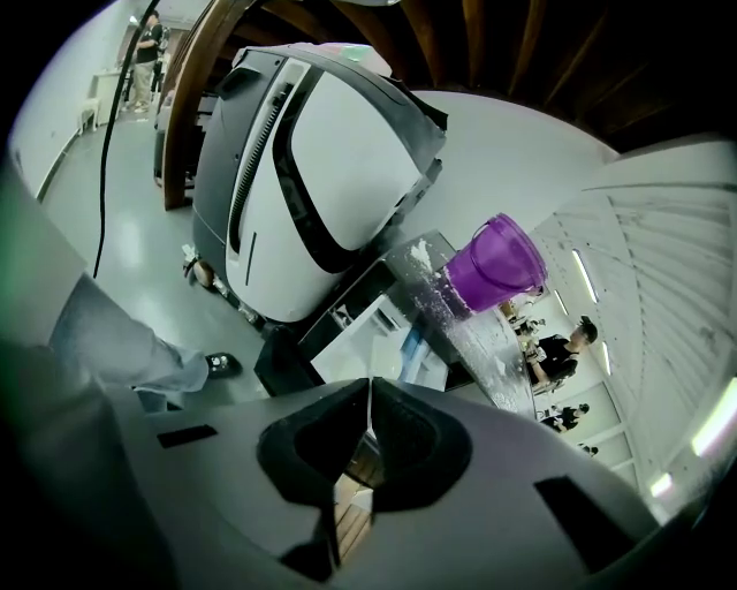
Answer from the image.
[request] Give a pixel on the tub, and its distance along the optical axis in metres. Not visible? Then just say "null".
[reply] column 508, row 263, 0.258 meters
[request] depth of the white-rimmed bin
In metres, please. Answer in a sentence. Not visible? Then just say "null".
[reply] null
